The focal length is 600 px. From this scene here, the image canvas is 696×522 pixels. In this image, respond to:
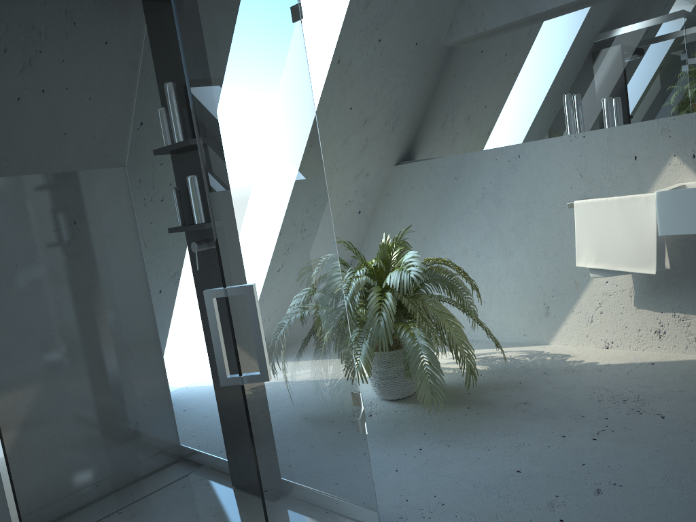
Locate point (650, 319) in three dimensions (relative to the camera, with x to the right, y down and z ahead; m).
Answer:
(1.63, 0.32, 3.24)

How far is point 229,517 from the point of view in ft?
7.30

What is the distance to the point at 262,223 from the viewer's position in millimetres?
1112

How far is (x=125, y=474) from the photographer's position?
2633 mm

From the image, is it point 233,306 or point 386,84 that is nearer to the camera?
point 233,306

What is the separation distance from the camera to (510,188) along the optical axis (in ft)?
12.0

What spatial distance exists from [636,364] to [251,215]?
2.71 meters

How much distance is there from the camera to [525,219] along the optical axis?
3617 mm

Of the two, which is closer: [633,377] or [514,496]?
[514,496]

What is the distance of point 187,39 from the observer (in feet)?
2.84

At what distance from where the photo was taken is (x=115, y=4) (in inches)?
87.9

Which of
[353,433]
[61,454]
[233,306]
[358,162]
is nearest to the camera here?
[233,306]

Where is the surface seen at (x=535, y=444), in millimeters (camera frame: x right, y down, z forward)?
(750, 734, 2415)

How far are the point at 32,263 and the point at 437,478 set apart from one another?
1.78 meters

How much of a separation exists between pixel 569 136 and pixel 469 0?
1.03 meters

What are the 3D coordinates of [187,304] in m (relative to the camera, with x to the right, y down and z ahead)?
(-0.68, 0.18, 2.54)

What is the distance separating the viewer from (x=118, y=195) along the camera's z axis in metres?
2.65

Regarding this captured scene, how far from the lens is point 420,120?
411 cm

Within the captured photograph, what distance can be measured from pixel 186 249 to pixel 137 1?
0.96 meters

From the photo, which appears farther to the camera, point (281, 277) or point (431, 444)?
point (431, 444)

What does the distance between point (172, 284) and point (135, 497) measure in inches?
35.4

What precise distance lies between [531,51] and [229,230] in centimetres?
311

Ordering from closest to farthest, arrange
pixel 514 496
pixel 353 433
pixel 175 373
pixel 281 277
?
pixel 281 277, pixel 353 433, pixel 514 496, pixel 175 373
